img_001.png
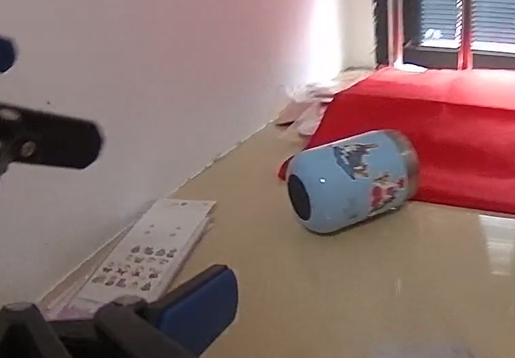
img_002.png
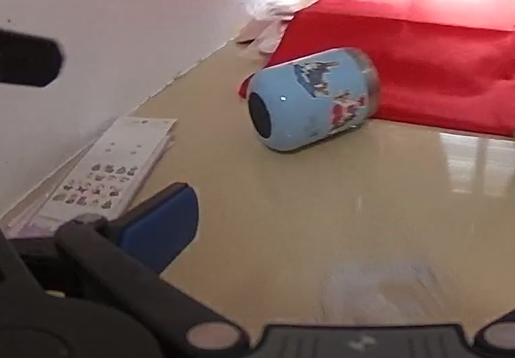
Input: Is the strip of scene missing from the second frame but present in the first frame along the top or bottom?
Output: Top
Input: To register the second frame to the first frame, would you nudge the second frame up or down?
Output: Down
